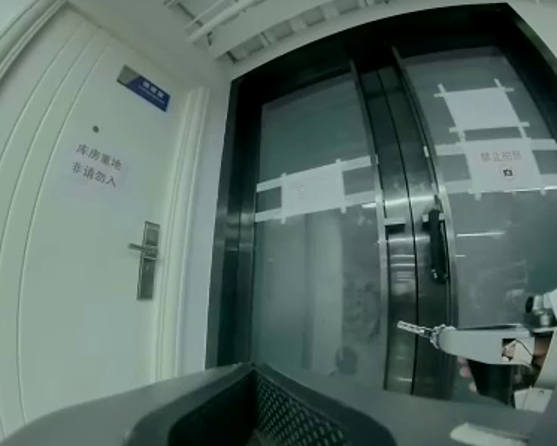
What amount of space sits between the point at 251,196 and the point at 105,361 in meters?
1.07

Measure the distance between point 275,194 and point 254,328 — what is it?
28.33 inches

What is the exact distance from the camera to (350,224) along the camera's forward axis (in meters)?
0.98

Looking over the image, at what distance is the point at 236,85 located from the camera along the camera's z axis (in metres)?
1.50

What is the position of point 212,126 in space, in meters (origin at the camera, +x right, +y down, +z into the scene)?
(-0.384, -0.595, 1.287)

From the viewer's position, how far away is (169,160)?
3.329ft

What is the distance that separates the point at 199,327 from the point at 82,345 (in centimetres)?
53.2

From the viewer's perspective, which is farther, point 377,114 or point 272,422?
point 377,114

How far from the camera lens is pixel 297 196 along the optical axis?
1.15 m

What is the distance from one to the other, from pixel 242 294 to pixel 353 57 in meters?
1.52

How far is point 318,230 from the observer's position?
1.04 metres

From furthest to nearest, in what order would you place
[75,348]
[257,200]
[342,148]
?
[257,200] → [342,148] → [75,348]

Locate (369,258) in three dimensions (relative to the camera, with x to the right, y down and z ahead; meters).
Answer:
(0.376, 0.141, 0.891)

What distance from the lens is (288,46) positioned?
4.635 ft

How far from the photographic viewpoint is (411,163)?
89.9 cm

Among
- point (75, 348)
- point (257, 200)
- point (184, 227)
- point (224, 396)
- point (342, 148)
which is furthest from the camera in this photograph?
point (257, 200)

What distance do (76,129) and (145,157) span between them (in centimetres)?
31.4

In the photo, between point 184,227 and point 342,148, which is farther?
point 342,148

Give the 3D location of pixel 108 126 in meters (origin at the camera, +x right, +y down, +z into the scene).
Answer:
(-0.681, -0.423, 0.750)

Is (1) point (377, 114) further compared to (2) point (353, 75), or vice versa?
(2) point (353, 75)

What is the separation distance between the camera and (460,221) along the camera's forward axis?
75.3 cm

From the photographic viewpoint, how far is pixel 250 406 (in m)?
0.08

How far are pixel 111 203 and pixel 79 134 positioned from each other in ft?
0.97
